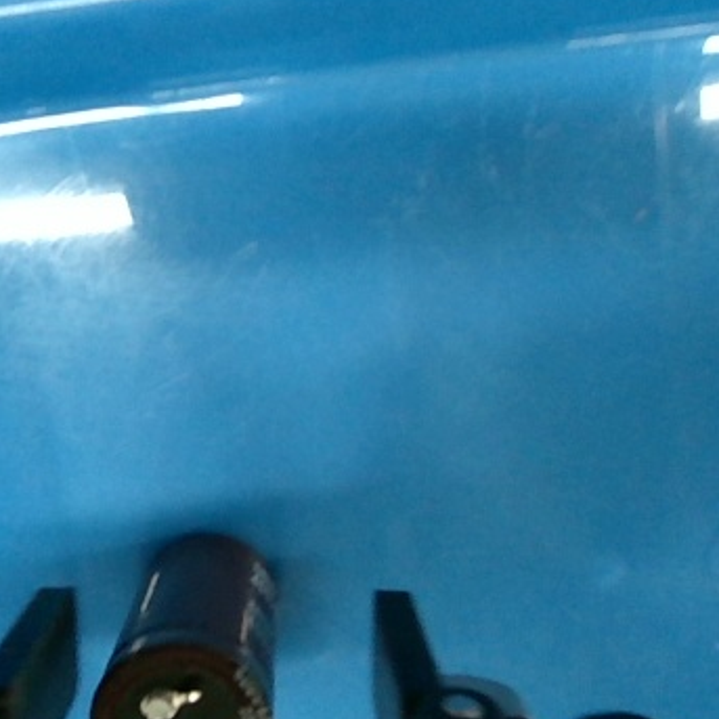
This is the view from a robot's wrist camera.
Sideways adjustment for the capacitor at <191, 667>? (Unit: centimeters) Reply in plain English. The arm's lateral step to align the jaws with the capacitor at <191, 667> is 0.3 centimeters left.
